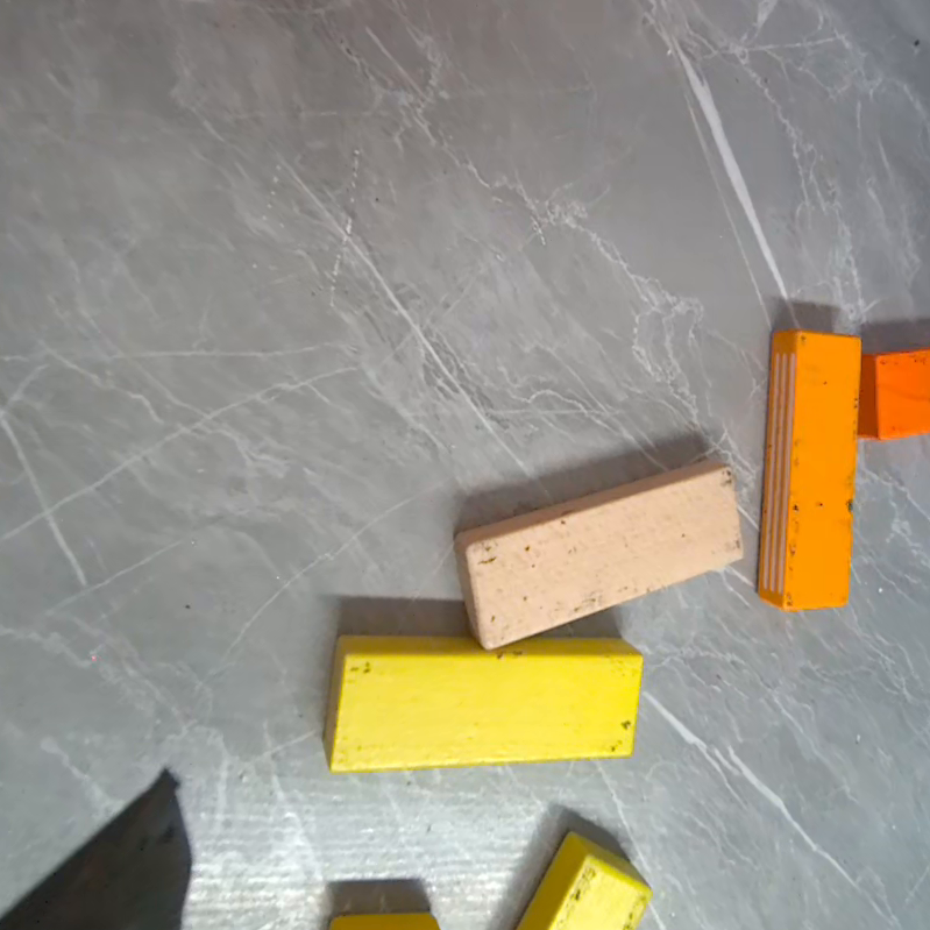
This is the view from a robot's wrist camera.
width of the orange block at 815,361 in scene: 3.1 centimetres
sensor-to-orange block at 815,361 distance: 26.1 centimetres
